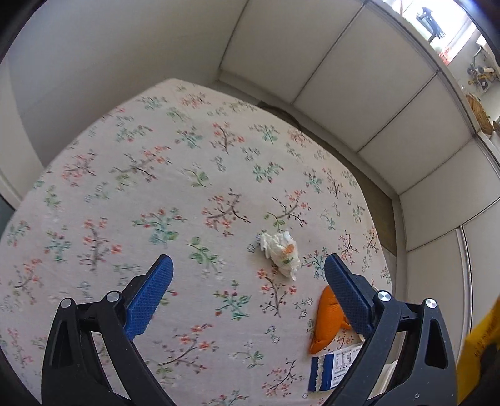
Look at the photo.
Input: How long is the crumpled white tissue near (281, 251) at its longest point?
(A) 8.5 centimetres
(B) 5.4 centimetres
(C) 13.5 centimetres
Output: (B)
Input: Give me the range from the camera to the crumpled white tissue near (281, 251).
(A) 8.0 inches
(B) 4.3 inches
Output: (A)
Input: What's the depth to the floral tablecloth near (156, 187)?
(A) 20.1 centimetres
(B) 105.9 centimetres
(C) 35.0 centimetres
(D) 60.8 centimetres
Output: (A)
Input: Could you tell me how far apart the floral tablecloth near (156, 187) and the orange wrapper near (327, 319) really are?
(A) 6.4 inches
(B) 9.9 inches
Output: (B)
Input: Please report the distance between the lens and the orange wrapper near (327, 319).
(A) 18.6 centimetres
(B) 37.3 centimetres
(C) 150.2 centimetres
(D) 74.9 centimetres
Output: (A)
